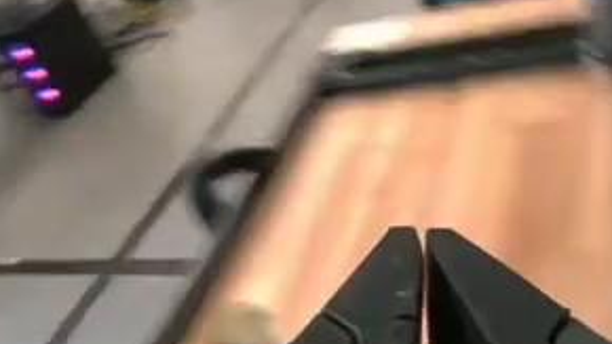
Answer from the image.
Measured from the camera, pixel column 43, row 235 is 280.7 cm away.
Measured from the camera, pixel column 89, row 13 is 388.7 cm away.
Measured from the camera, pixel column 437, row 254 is 9.3 cm away.
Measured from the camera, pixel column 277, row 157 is 73.8 cm away.
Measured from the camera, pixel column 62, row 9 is 376.4 cm away.
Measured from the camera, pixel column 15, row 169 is 346.3 cm away.
